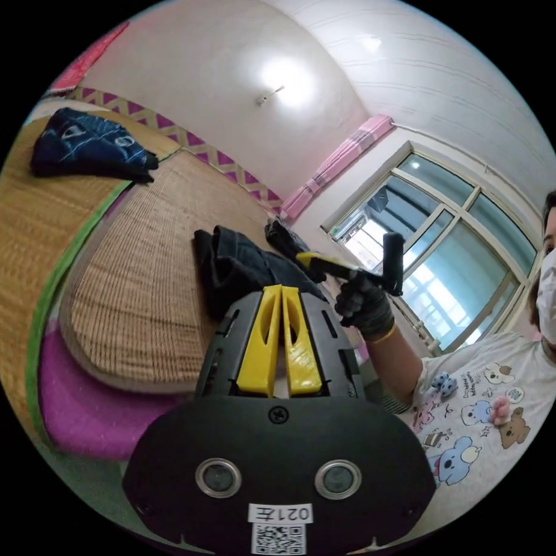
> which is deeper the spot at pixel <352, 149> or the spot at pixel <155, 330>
The spot at pixel <352, 149>.
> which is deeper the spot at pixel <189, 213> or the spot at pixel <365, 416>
The spot at pixel <189, 213>.
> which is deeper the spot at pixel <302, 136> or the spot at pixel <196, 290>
The spot at pixel <302, 136>.
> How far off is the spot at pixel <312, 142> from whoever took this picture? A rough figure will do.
About 197cm.
